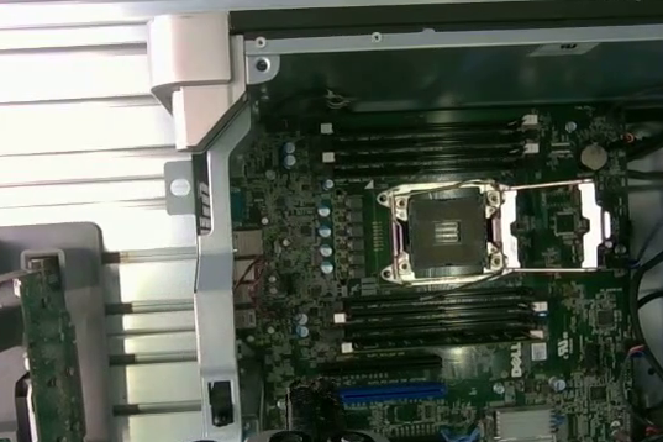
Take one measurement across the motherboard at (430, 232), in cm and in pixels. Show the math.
True size ≈ 24.2 cm
Endpoints: (428, 113), (434, 435)
Apparent size = √((434 - 428)² + (435 - 113)²) = 322 px
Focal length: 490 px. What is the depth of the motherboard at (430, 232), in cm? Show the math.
Distance = focal length × true size / apparent size = 490 × 24.2 / 322 = 36.8 cm
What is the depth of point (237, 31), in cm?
20.6
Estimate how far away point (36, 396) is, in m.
0.296
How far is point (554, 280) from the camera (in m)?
0.366
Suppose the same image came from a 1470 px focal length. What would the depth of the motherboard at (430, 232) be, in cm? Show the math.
Distance = focal length × true size / apparent size = 1470 × 24.2 / 322 = 110.5 cm
